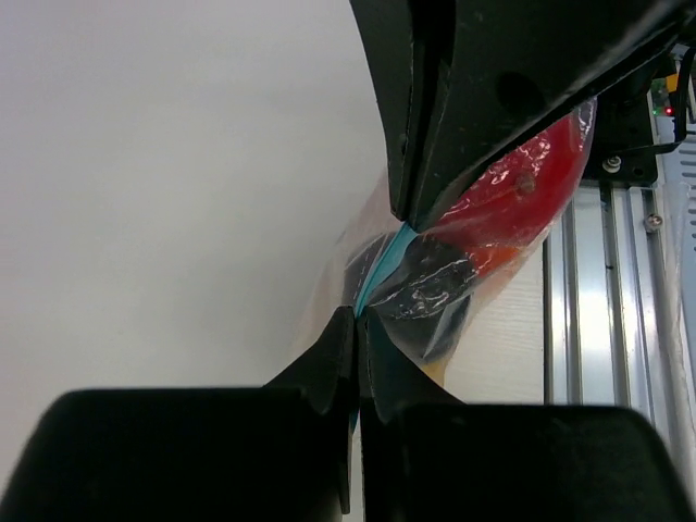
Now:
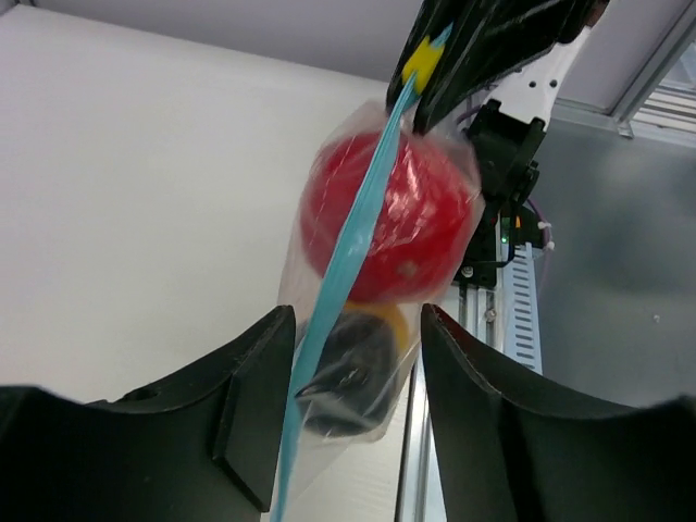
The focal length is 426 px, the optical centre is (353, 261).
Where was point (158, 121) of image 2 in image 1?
[171, 20]
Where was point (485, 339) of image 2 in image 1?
[648, 258]
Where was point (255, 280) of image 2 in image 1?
[319, 210]
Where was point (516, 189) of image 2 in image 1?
moved
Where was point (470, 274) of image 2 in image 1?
[616, 168]
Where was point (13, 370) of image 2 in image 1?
[58, 352]
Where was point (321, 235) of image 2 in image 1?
moved
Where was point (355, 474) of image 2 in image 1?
hidden
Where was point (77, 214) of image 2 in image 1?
[97, 155]
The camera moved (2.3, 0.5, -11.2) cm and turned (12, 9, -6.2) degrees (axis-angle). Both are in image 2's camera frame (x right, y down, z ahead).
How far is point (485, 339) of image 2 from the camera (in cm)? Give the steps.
Same point in image 1: (648, 258)
Lens distortion: small
With the camera's turn undone = (648, 258) rotated by (-12, -9, 6.2) degrees = (558, 371)
Shift in x = 558 − 485 = 73 px
Pixels from centre = 558 − 353 = 205 px
Depth = (focal length × move right − pixels from centre × move ahead) / shift = (426 × 2.3 − 205 × (-11.2)) / 73 = (979.8 − (-2296)) / 73 = 3275.8 / 73 = 44.9 cm
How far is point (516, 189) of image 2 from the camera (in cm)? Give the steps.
Same point in image 1: it moved, so can't triangulate
Depth ≈ 42.1 cm
